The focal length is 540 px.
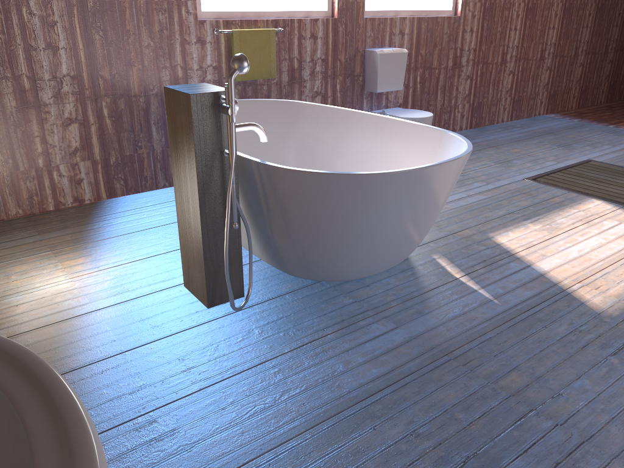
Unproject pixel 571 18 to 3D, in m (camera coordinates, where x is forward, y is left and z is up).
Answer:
(6.46, -3.11, 2.58)

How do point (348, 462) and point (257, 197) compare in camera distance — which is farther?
point (257, 197)

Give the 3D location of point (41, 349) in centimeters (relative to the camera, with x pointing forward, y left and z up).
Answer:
(216, 108, -46)

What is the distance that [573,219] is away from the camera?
348cm

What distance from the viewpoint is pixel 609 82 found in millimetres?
7483

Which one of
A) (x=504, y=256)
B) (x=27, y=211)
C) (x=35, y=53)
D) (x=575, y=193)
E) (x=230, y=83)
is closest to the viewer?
(x=230, y=83)

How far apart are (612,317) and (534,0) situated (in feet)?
15.5

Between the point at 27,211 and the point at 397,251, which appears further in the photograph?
the point at 27,211

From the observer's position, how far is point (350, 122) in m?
3.44

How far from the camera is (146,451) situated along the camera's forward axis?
167 cm

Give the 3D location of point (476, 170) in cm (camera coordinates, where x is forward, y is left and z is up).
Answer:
(449, -137, 52)

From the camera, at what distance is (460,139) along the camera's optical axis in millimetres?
2715

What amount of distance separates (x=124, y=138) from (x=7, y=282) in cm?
142

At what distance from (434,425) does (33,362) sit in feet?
4.92

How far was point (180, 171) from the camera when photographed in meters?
2.33

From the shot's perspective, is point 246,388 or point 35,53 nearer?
point 246,388

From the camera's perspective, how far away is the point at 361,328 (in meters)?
2.31

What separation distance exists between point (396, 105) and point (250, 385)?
3838mm

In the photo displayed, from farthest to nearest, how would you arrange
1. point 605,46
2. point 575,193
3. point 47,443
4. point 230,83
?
point 605,46 > point 575,193 > point 230,83 > point 47,443

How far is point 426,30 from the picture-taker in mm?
5116

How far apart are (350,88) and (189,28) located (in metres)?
1.58

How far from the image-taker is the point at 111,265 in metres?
2.85

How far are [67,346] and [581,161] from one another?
4.34 meters
